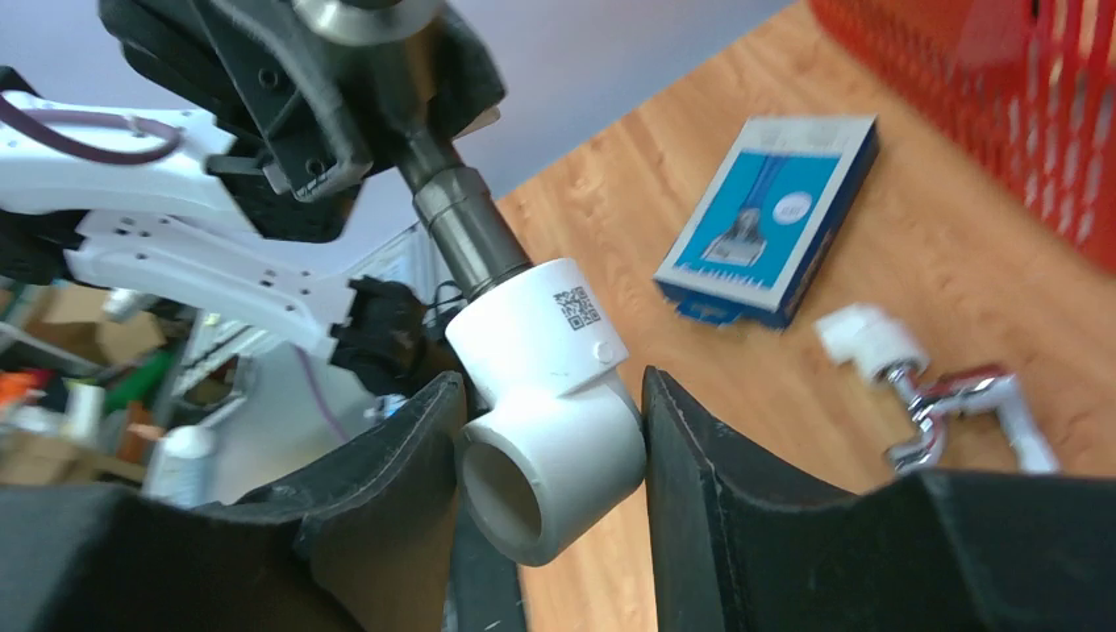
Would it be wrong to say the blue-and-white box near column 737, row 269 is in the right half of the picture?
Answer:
No.
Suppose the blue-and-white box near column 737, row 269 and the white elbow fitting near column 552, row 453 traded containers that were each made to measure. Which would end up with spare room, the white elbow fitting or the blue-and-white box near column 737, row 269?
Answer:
The white elbow fitting.
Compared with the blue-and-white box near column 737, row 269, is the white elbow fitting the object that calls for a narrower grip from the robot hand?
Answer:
Yes.
